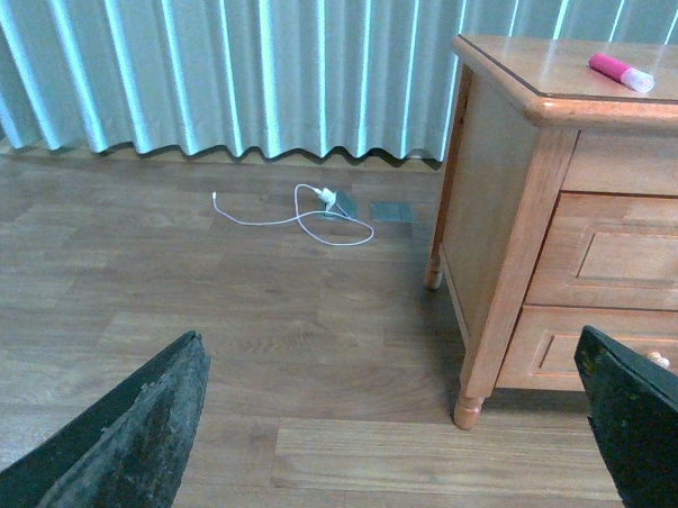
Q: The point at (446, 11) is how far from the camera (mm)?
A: 1327 mm
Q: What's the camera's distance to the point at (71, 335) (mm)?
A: 850 mm
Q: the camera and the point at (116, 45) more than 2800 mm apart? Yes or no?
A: no
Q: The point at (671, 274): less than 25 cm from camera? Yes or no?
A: no
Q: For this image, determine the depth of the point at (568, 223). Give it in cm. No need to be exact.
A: 47 cm
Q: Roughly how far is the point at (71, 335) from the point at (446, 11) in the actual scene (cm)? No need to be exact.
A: 130 cm
